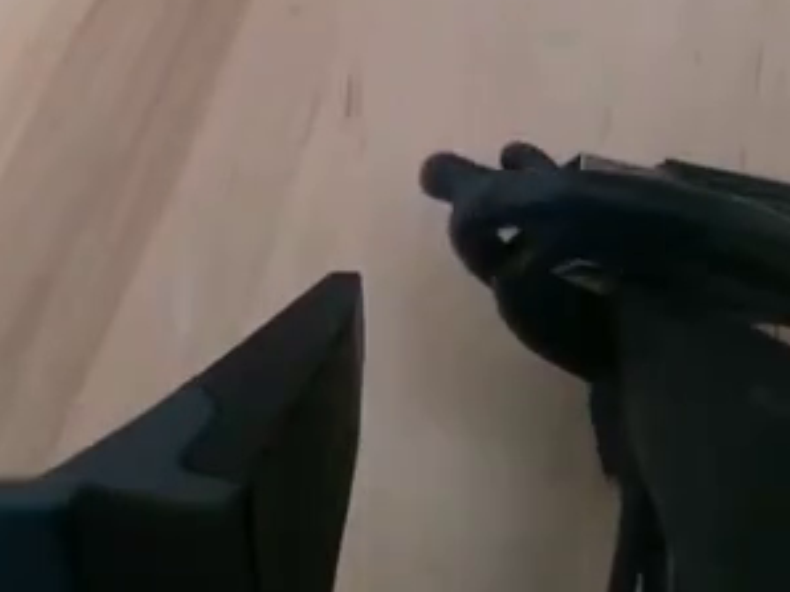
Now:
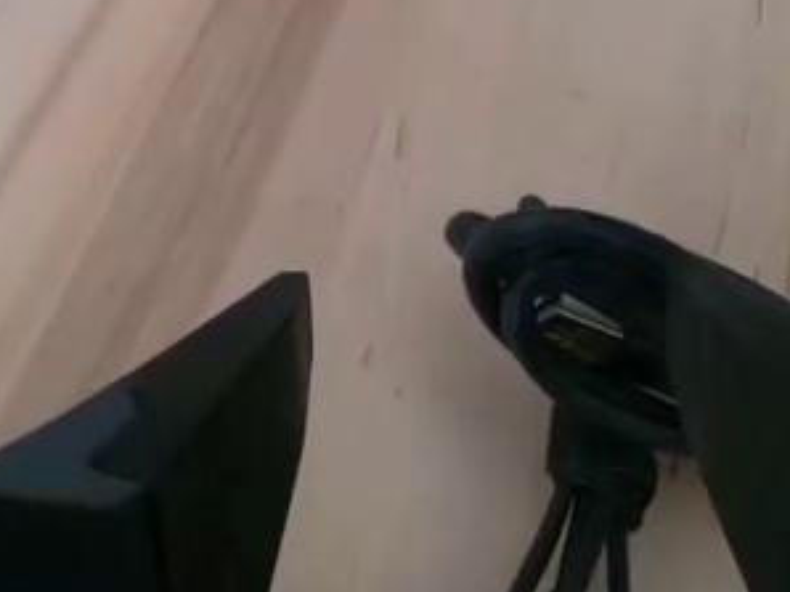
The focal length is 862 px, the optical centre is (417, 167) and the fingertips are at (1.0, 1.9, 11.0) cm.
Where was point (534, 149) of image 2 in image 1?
[511, 97]
